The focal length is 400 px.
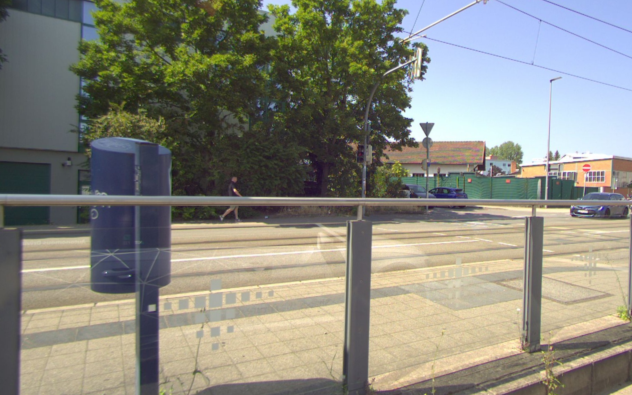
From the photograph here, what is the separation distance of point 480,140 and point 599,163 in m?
15.4

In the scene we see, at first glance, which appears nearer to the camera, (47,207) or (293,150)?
(293,150)

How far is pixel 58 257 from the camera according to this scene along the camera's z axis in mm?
6431

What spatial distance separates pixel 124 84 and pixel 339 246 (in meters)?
13.9

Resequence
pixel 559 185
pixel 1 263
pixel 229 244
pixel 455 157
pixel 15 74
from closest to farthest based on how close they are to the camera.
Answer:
pixel 1 263 → pixel 229 244 → pixel 15 74 → pixel 559 185 → pixel 455 157

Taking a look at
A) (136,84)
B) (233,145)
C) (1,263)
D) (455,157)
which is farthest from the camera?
(455,157)

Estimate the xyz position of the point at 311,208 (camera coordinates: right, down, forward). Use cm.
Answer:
(-15, 48, 1825)

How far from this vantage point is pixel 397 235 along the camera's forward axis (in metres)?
9.65

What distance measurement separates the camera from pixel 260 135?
16.6 meters

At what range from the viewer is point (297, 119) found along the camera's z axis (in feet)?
55.7

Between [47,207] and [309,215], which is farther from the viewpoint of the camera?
[47,207]

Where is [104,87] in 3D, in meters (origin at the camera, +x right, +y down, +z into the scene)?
(-7.81, -3.91, 15.37)

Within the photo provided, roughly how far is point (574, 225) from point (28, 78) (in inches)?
894

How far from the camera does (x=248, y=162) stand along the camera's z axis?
54.7 feet

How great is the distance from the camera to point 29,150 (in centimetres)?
1860

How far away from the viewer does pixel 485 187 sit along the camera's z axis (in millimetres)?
30544

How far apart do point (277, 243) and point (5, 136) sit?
53.6 ft

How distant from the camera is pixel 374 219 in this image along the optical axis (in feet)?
54.1

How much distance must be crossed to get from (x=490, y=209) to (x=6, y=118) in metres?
24.6

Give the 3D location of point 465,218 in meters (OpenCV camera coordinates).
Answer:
(6.70, 0.88, 17.65)

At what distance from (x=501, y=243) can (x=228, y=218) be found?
9846 mm

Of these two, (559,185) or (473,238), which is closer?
(473,238)

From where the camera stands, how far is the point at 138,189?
1.49 m
